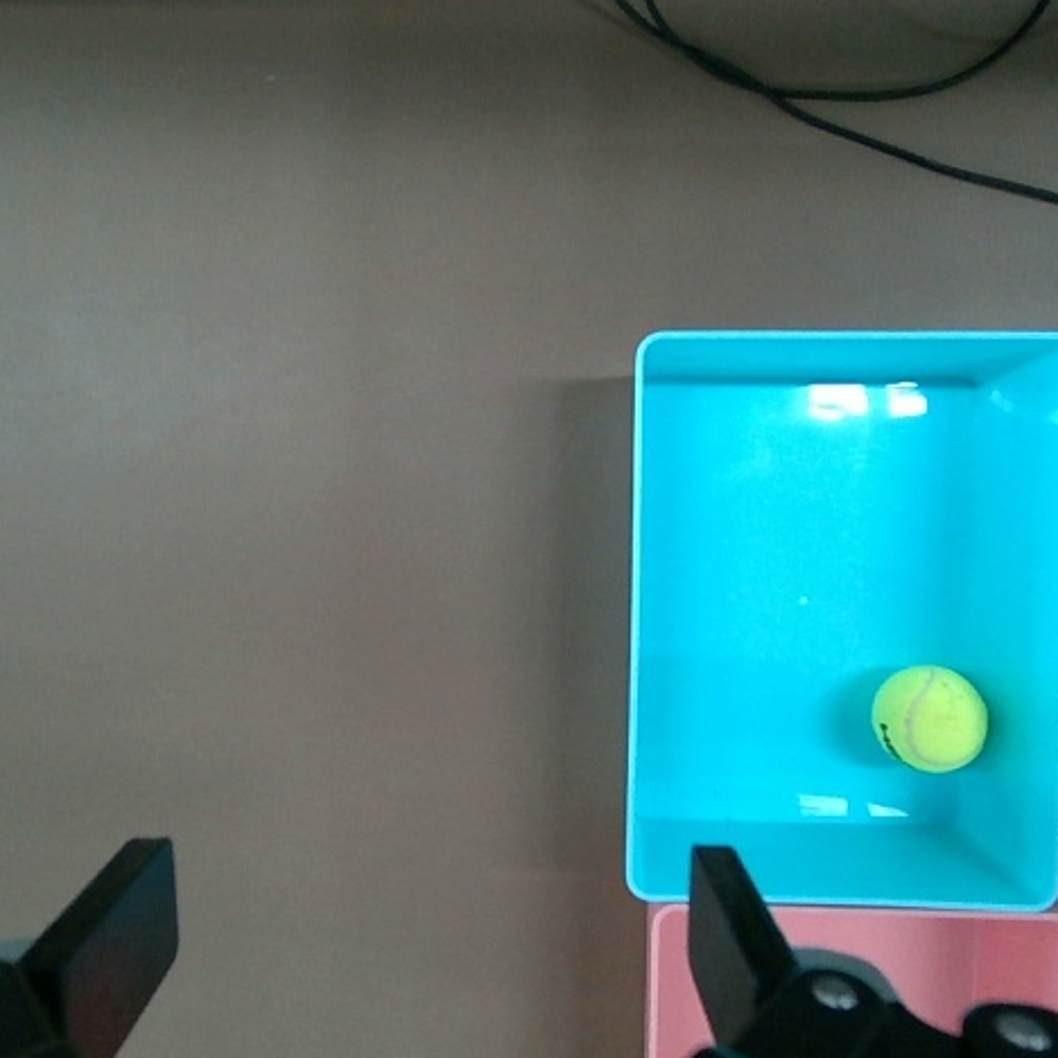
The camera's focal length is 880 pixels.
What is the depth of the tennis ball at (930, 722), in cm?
53.5
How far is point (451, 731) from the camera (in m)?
0.601
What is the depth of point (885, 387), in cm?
57.4
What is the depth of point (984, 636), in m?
0.558
